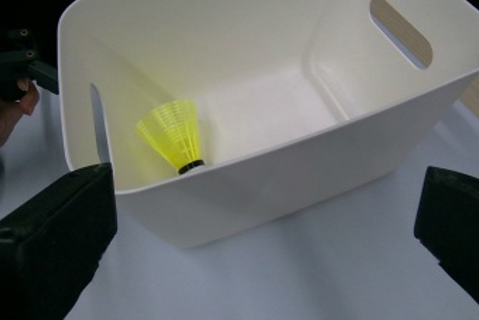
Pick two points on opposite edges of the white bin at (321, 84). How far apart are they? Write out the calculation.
True size ~ 23.5 cm
Opposite edges: (62, 113), (441, 113)
Size in pixels = 441 - 62 = 379 px
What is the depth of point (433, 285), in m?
0.246
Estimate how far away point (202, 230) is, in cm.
23.1
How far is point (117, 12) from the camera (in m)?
0.250
